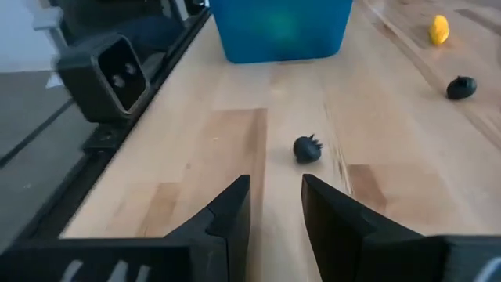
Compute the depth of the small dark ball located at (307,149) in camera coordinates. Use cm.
approximately 13.6 centimetres

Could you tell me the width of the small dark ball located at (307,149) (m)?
approximately 0.015 metres

